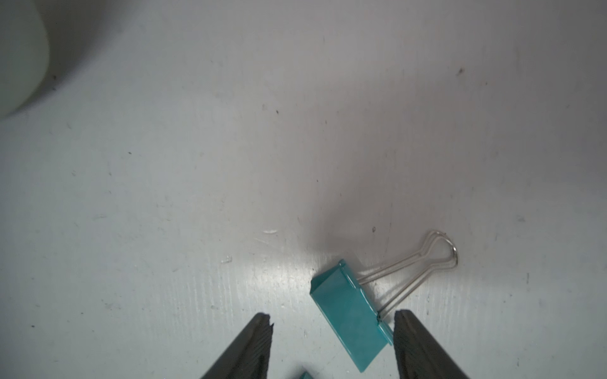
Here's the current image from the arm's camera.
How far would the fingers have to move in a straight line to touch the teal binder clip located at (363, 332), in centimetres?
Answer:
The separation between the fingertips and the teal binder clip located at (363, 332) measures 4.1 cm.
